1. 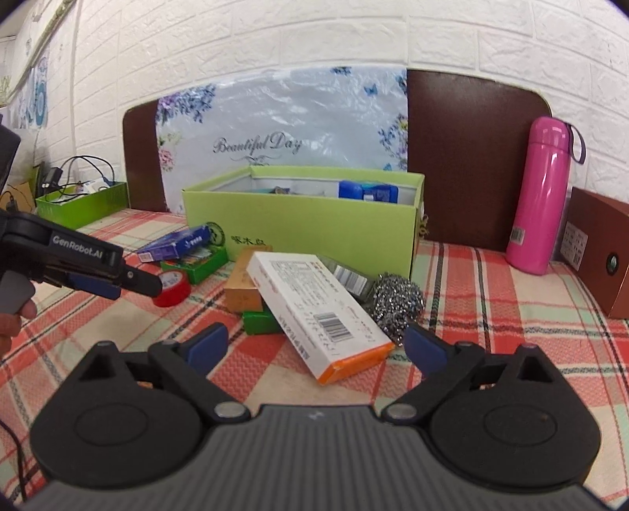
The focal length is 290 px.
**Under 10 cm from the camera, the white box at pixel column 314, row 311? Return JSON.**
{"estimate": false}

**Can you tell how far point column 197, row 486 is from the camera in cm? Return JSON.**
{"estimate_cm": 3.4}

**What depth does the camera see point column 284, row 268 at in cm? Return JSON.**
{"estimate_cm": 22.5}

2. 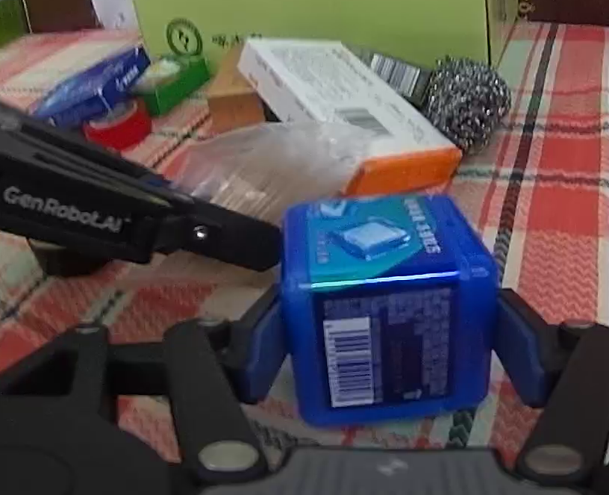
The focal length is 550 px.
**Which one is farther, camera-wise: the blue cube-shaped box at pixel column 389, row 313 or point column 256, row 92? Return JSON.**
{"estimate": "point column 256, row 92"}

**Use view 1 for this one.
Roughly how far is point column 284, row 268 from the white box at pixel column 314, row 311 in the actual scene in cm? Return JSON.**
{"estimate_cm": 4.6}

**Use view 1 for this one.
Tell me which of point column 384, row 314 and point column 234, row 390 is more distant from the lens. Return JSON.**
{"estimate": "point column 384, row 314"}

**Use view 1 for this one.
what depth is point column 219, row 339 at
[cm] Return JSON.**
{"estimate_cm": 11.4}

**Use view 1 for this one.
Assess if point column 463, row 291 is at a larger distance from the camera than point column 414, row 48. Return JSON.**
{"estimate": false}

